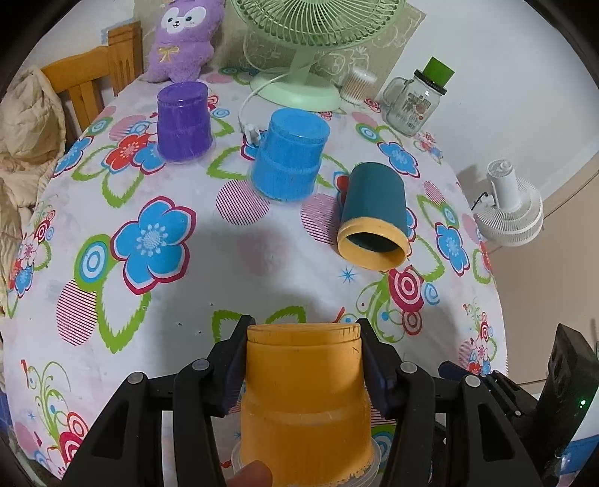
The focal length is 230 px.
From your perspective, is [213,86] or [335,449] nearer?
[335,449]

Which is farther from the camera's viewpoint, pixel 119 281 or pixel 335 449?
pixel 119 281

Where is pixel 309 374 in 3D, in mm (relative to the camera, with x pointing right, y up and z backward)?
(3, -41, -77)

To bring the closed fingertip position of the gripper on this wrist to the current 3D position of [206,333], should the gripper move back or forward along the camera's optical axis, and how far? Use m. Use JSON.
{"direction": "forward", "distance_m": 0.030}

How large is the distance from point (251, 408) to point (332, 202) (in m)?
0.216

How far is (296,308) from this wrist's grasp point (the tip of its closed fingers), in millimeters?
59

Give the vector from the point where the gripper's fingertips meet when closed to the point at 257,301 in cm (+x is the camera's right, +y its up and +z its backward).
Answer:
(-3.6, 0.3, -5.2)

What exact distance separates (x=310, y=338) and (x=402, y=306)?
17.2cm

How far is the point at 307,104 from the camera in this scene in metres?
0.318

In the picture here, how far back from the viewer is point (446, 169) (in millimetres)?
393

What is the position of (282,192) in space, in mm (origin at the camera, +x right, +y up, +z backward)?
(-18, 65, -209)

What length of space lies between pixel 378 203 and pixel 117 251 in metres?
0.241

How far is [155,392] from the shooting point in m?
0.062

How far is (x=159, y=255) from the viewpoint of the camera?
172 millimetres

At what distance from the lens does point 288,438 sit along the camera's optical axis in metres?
0.070

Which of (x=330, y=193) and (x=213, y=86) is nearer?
(x=330, y=193)

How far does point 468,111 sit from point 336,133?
1.604ft

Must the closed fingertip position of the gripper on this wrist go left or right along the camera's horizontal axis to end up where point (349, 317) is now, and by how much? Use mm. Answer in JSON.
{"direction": "right", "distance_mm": 42}

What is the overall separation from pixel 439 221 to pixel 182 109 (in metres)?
0.358

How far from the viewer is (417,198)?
304mm

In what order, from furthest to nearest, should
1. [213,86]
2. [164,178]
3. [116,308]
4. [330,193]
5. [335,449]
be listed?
[213,86] → [330,193] → [164,178] → [116,308] → [335,449]

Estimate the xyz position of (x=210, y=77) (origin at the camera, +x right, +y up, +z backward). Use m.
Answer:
(-0.178, 0.356, -0.312)

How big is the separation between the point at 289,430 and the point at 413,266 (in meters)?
0.229

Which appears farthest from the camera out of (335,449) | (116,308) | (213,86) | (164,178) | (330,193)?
(213,86)

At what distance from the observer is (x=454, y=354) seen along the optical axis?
0.708ft

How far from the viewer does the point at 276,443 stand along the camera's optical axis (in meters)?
0.070

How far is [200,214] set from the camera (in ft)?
0.651
